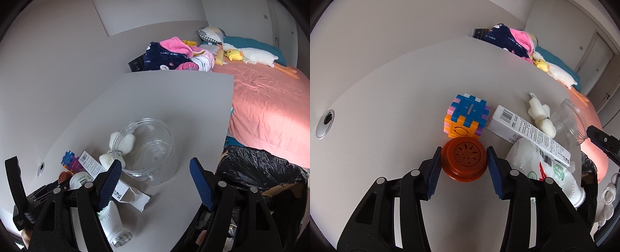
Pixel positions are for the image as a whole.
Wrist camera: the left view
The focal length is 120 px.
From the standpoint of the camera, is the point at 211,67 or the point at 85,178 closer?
the point at 85,178

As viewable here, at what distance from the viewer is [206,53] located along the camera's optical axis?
69.5 centimetres

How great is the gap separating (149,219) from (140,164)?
0.091 m

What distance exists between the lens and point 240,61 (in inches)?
34.57

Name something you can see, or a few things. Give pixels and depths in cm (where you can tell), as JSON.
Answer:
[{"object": "pink bed", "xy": [271, 108]}, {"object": "clear plastic jar", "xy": [151, 151]}, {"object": "tube", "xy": [114, 219], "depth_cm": 10.9}, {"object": "box", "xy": [91, 164], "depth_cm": 18.5}, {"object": "black bag", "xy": [261, 168]}]

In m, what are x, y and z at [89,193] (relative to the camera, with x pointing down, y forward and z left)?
(0.043, 0.064, 0.045)

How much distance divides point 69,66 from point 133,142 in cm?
40.5

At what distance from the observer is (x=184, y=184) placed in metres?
0.149

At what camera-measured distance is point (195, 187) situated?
0.142 m

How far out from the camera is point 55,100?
310mm

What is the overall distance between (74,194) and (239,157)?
1.046ft

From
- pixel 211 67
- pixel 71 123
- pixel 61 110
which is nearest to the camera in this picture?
pixel 61 110

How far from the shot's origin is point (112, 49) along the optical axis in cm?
43.4

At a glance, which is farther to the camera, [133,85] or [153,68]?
[153,68]

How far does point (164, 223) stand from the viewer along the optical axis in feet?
0.394

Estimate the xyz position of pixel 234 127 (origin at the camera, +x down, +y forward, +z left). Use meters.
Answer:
(-0.021, 0.702, -0.554)

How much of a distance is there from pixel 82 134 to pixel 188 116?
29.0cm

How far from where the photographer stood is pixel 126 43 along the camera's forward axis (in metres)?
0.479
